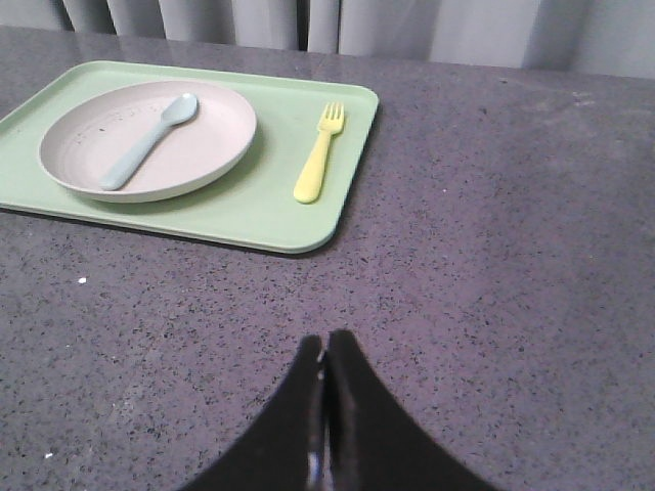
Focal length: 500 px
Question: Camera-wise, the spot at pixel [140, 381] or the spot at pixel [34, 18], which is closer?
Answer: the spot at pixel [140, 381]

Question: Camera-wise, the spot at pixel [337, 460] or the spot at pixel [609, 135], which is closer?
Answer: the spot at pixel [337, 460]

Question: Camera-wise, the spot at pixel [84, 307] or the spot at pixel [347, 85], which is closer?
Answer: the spot at pixel [84, 307]

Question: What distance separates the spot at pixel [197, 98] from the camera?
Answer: roughly 0.539 meters

